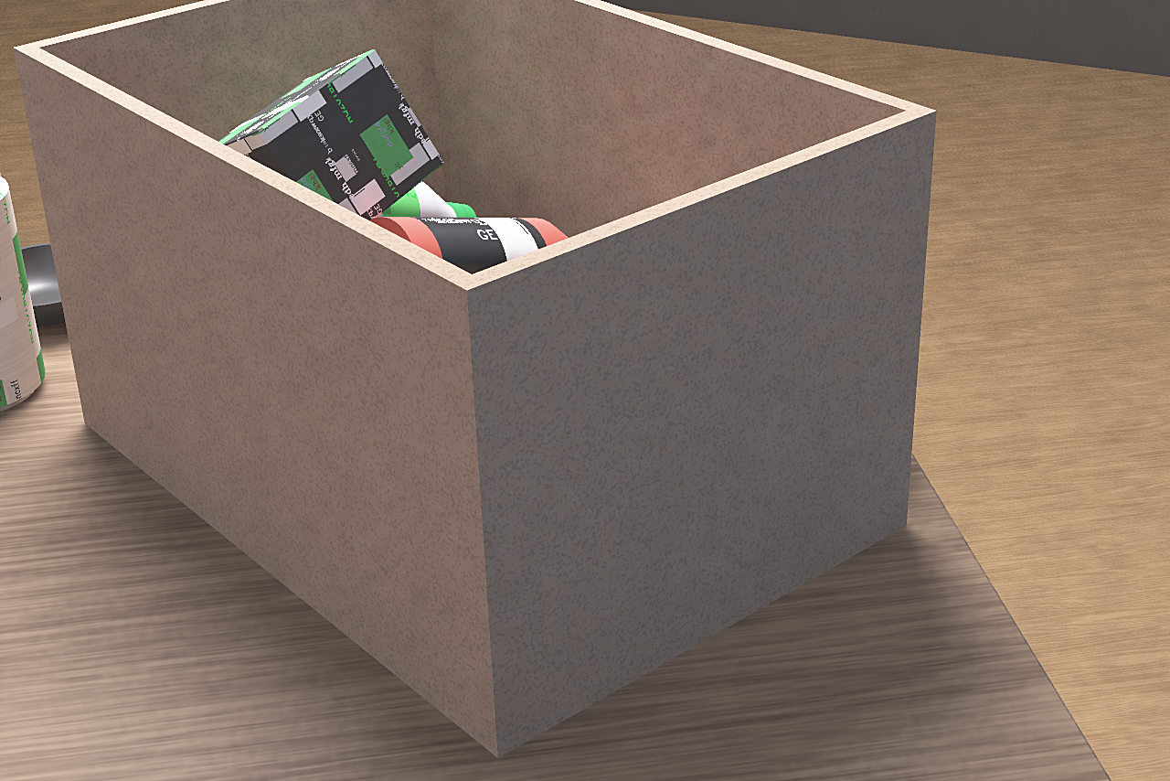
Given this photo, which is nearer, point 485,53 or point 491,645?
point 491,645

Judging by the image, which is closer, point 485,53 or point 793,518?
point 793,518

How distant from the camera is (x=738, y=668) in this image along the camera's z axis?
808mm

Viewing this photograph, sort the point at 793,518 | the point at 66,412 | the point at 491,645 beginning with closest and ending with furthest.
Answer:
1. the point at 491,645
2. the point at 793,518
3. the point at 66,412

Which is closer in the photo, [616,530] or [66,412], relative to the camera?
[616,530]

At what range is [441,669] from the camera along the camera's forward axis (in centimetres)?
77.3

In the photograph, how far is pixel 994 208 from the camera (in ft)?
10.450

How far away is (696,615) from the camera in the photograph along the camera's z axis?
81.5 cm

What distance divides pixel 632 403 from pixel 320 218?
0.146 metres

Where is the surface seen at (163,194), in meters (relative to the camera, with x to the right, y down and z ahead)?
(-0.194, -0.090, 0.828)

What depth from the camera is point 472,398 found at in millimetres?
675

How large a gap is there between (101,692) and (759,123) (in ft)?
1.333

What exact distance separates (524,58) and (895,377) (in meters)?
0.296

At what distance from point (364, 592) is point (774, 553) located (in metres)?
0.190

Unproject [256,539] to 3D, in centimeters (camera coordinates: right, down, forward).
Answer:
(-16.1, 7.3, 88.1)

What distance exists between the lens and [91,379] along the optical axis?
983 millimetres

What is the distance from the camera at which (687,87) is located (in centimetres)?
90.4

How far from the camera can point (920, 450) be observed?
2.485 metres

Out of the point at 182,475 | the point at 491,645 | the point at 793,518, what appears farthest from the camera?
the point at 182,475

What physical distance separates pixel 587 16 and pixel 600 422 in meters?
0.306

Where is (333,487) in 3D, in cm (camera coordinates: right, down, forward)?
(-11.1, 4.3, 79.4)

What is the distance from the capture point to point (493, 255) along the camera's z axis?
0.834 meters

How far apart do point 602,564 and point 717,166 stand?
0.245 meters
